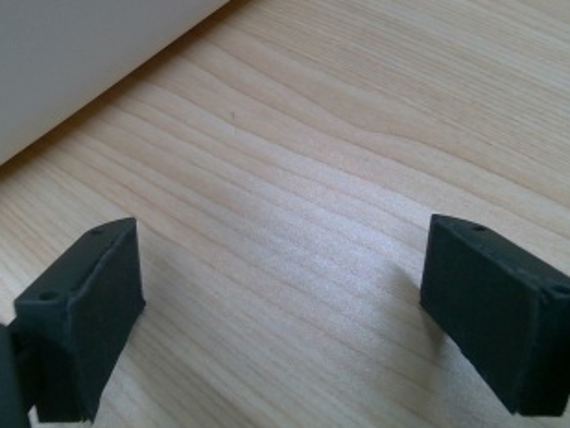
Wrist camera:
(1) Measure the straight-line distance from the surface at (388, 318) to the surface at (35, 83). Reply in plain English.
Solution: Around 11.9 cm, point to point.
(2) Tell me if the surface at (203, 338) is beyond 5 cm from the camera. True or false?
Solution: True.
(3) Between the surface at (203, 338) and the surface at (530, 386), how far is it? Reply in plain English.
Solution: Close to 7.0 cm.
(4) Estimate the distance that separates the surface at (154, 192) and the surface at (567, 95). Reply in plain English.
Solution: Roughly 15.6 cm in a straight line.
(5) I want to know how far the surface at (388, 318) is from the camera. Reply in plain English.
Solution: It's 11.1 cm away.
